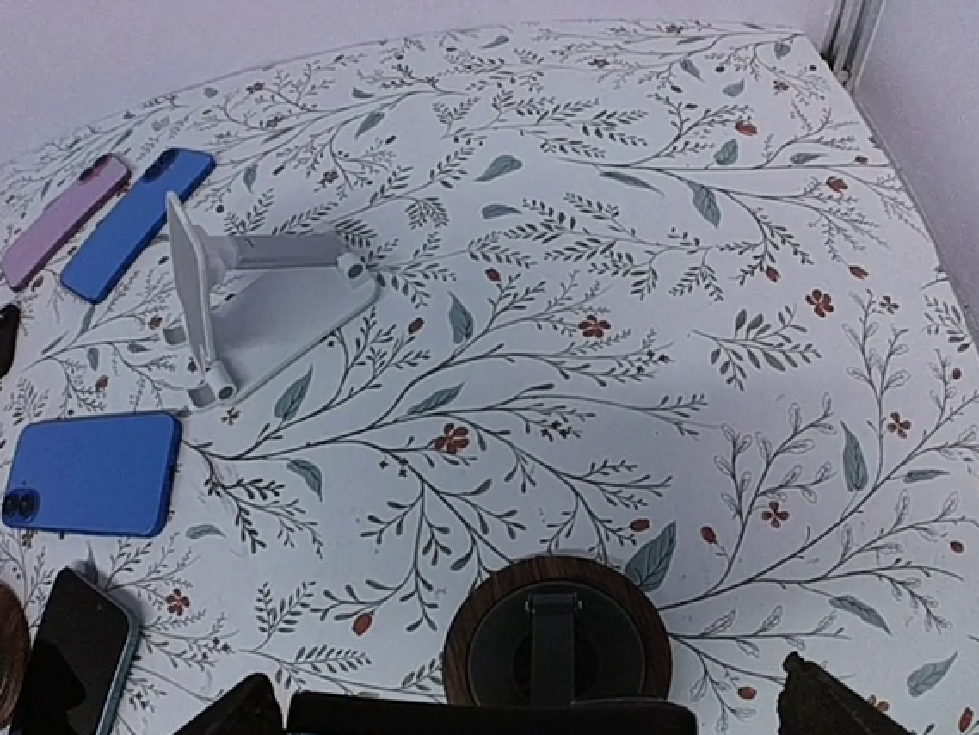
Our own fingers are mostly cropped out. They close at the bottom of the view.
Prompt: If the end effector travels 4 centimetres straight along where it's pointed, does it stop short of the round wooden-based stand @ (568,615)?
Response: yep

Prompt: What's the spacing between the jaw tips and the phone stand @ (312,284)? Measure in centimetres.
Response: About 27.9 centimetres straight-line.

Prompt: How far should you strafe to line up with the black phone @ (83,649)? Measure in centimetres.
Response: Something like 22.9 centimetres left.

Prompt: Does the ray from the fingers go within 4 centimetres of the round wooden-based stand @ (568,615)?
Response: nope

Prompt: Estimate the camera's range to the black phone @ (83,649). Measure in centimetres.
Response: It's 22.7 centimetres away.

